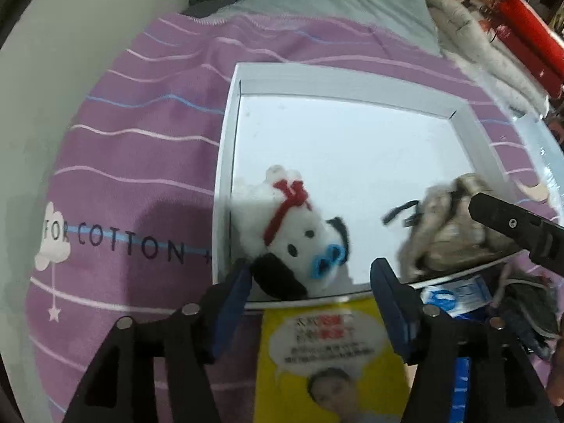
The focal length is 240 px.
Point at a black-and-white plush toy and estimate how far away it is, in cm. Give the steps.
Location: (296, 250)
Opposite edges: (244, 251), (323, 219)
Apparent size = sqrt((323 - 244)^2 + (251 - 219)^2) = 85 px
Physical size: about 4.8 cm
Depth = focal length * physical size / apparent size = 240 * 4.8 / 85 = 13.6 cm
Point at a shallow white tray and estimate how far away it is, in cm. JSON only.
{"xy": [367, 141], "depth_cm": 21.5}
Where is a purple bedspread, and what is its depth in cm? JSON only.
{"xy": [133, 180], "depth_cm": 12.9}
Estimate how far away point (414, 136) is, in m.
0.232
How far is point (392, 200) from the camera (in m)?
0.192
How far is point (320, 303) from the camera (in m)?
0.114
